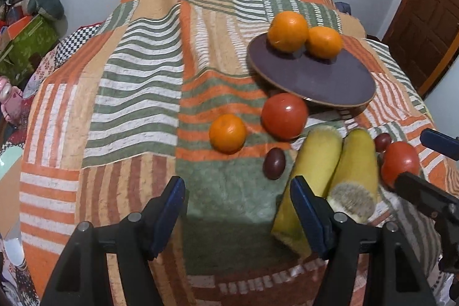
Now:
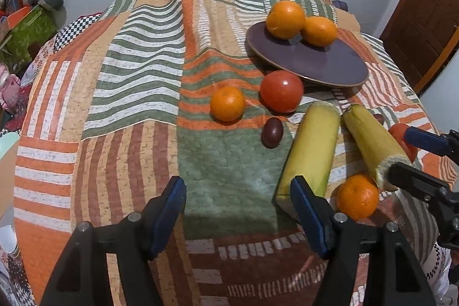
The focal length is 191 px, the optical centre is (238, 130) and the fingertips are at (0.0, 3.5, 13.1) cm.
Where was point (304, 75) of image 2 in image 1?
[308, 97]
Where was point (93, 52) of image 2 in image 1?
[88, 74]
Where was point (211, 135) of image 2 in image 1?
[211, 166]
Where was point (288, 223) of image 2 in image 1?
[288, 257]
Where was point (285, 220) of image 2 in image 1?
[284, 253]
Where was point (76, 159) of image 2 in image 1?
[78, 188]
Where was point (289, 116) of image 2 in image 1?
[292, 142]
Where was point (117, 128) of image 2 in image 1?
[115, 159]
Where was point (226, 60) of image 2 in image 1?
[226, 81]
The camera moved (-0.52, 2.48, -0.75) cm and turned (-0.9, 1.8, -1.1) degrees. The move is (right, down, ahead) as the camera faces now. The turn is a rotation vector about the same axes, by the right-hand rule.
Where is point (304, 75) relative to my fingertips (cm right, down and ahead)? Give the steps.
Same point in image 1: (308, 97)
Lens distortion: too large to triangulate
Depth by eye ≈ 21.3 cm
Right of the camera ≈ 7.9 cm
Down from the camera ≈ -6.5 cm
Offset = (right, down, depth) - fingertips = (7.9, -6.5, 21.3) - (0.0, 3.5, 13.1) = (7.9, -10.0, 8.2) cm
Would closing now pinch that exact spot? no
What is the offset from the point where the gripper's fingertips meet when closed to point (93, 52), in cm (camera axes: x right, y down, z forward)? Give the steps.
Same point in image 1: (88, 74)
Lens distortion: too large to triangulate
Depth by eye ≈ 19.0 cm
Right of the camera ≈ -20.0 cm
Down from the camera ≈ -10.6 cm
Offset = (right, down, depth) - fingertips = (-20.0, -10.6, 19.0) - (0.0, 3.5, 13.1) = (-20.0, -14.1, 5.9) cm
Would closing now pinch that exact spot? no
